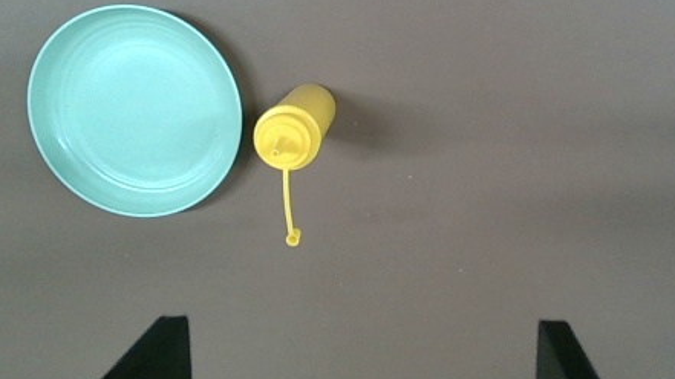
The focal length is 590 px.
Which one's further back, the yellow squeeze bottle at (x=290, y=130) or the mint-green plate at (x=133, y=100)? the mint-green plate
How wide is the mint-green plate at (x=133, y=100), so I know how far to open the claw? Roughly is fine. 20 cm
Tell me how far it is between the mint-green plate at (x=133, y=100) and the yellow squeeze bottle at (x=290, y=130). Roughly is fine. 23 cm
